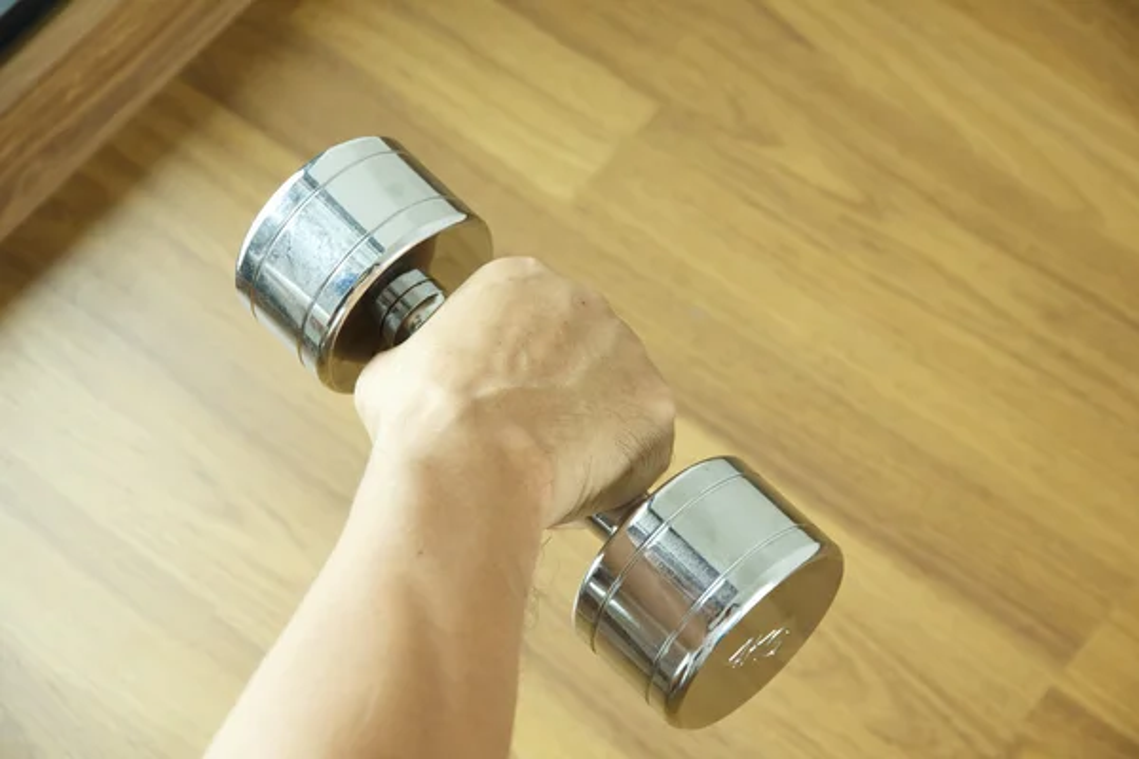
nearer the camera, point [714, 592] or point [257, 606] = point [714, 592]
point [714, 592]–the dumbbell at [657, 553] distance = 2.0 centimeters
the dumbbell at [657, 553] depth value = 59.4 centimeters
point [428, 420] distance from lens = 57.7 centimeters
